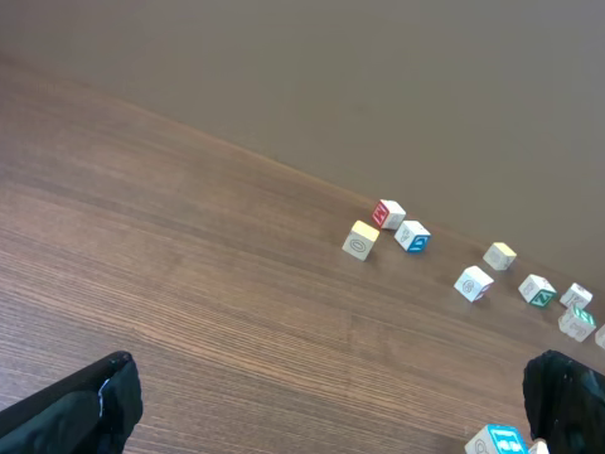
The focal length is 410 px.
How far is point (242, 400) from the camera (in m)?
0.271
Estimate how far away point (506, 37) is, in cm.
52.7
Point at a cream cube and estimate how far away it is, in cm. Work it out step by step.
Pixel: (362, 237)
Opposite edges: (353, 255), (367, 226)
Size in the image = sqrt((367 - 353)^2 + (255 - 226)^2) = 32 px
Real size: about 3.8 cm
Distance = focal length * real size / size in the image = 410 * 3.8 / 32 = 48.7 cm
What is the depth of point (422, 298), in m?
0.462
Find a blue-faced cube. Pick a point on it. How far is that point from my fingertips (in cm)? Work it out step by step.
Where the fingertips would meet: pixel (336, 373), depth: about 9.5 cm
Blue-faced cube: pixel (412, 237), depth: about 53.3 cm
Forward = object depth - fingertip depth = 53.3 - 9.5 = 43.8 cm
Right of the fingertips: about 9.4 cm
Down from the fingertips: about -2.2 cm
Total distance = sqrt(forward^2 + right^2 + down^2) = sqrt(43.8^2 + 9.4^2 + (-2.2)^2) = 44.9 cm
